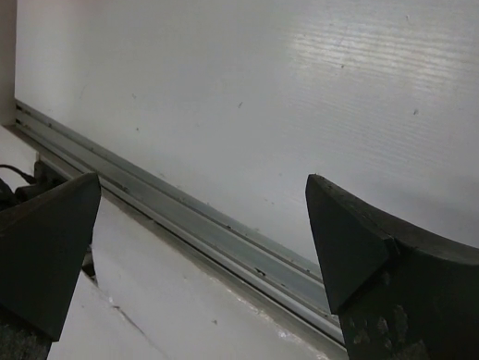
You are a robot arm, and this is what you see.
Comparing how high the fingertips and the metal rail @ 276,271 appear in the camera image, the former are higher.
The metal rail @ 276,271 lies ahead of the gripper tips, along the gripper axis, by 3 centimeters.
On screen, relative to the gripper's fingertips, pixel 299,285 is lower.
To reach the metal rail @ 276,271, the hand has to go right.
